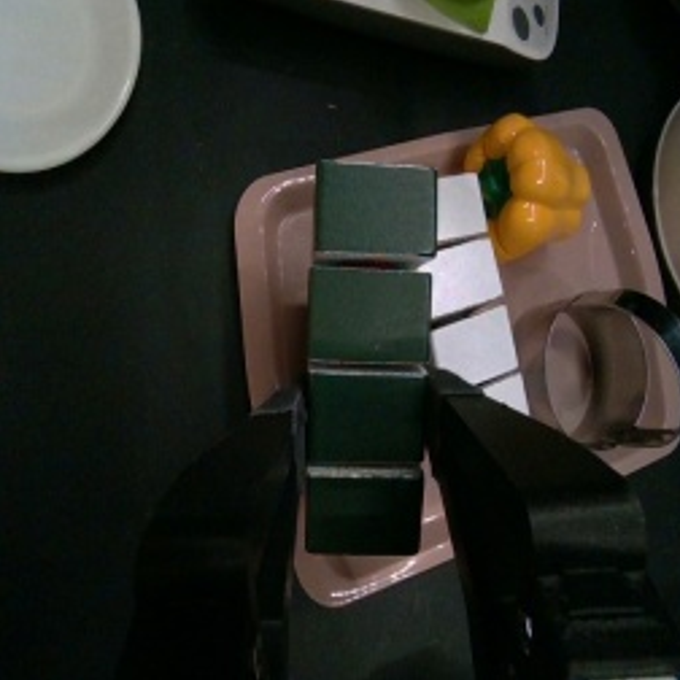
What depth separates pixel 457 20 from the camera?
17.3cm

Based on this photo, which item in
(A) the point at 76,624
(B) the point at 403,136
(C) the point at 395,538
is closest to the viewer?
(C) the point at 395,538

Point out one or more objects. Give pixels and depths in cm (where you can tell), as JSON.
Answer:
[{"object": "metal ring", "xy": [619, 373]}, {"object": "pink tray", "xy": [279, 217], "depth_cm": 18.5}, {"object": "yellow pepper", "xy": [530, 179], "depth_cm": 16.4}]

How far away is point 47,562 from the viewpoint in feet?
0.53

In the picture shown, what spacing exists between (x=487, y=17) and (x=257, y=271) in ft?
0.41

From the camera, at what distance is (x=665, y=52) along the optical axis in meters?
0.24

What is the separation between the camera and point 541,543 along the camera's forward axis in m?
0.07

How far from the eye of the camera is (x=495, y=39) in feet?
0.60

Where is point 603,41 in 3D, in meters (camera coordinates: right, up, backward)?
(0.150, 0.128, -0.237)

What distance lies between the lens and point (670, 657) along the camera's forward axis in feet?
0.20

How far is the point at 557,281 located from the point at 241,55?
174 millimetres

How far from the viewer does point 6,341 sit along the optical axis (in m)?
0.17

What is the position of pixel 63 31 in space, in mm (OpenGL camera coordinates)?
(-118, 99, -181)

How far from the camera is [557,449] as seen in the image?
0.283ft

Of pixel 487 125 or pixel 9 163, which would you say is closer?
pixel 9 163

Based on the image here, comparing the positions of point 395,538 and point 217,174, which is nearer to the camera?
point 395,538

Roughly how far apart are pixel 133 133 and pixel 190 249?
0.149ft

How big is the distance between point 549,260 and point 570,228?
0.089ft
